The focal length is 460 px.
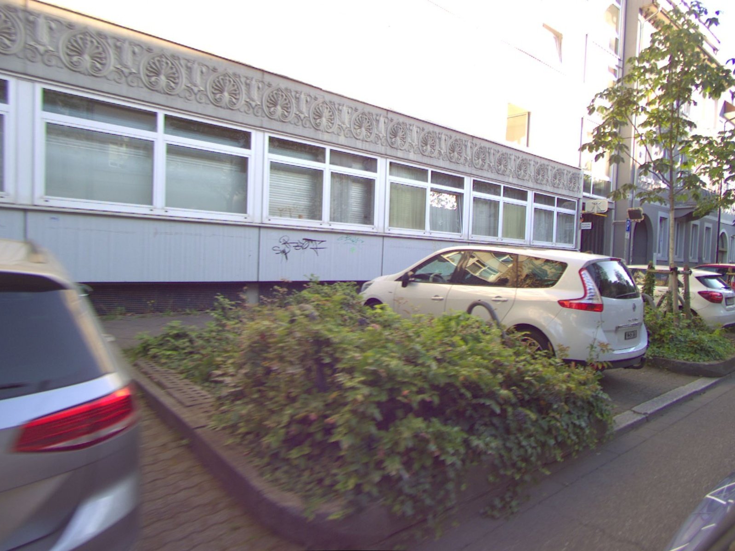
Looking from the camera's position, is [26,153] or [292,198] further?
[292,198]

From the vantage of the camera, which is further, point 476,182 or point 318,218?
point 476,182

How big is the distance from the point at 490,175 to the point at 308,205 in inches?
259

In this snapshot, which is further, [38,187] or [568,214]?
[568,214]

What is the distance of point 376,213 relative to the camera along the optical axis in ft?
37.4

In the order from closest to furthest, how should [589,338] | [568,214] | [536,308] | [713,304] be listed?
[589,338] → [536,308] → [713,304] → [568,214]

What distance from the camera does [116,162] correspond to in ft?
25.6

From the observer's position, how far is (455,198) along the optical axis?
13581 millimetres

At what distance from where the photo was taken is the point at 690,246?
25.9 m

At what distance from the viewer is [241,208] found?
9276mm

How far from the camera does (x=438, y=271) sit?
749cm

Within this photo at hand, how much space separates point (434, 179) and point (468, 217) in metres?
1.66

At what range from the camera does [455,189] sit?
13544 millimetres

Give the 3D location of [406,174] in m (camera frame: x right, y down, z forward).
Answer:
(1.05, -2.61, 12.22)

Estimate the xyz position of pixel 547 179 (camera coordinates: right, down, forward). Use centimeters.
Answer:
(632, -326, 1616)

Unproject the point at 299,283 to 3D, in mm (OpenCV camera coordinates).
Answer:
(-1525, 167, 10184)

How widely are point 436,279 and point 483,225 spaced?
26.3 ft

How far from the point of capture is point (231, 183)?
9.10 meters

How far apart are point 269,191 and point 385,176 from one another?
127 inches

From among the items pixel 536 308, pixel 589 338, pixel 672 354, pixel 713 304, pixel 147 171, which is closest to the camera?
pixel 589 338

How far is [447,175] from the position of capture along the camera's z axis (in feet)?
43.5

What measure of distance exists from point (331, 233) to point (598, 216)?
15885 mm

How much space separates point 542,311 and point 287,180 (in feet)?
21.1
